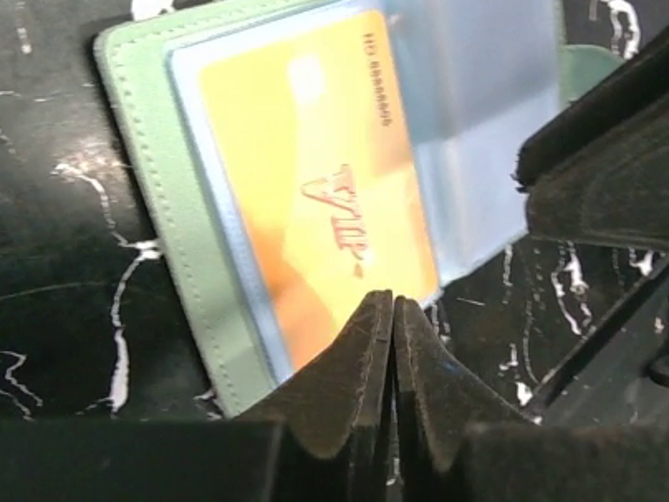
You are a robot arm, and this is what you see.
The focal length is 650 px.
[request] Pixel [255, 410] or pixel [539, 292]: which one is farther away from the camera?
[reply] Pixel [539, 292].
[request] Compute the depth of pixel [17, 366] in camera coordinates. (in cm) Roughly is fine.
[reply] Roughly 14 centimeters.
[request] How much extra depth does pixel [596, 70] have over the tan-orange credit card @ [317, 186] in cm? Roughly is fine.
[reply] Roughly 8 centimeters.
[request] How far is pixel [287, 355] from where the picture was taken in cm? Roughly is fine.
[reply] Roughly 18 centimeters.
[request] Say how far pixel [17, 366] is from the tan-orange credit card @ [317, 186]. (in cm) Roughly is fine.
[reply] Roughly 8 centimeters.
[request] camera to pixel [199, 212] distance pls
(in cm) Roughly is fine.
[reply] Roughly 15 centimeters.
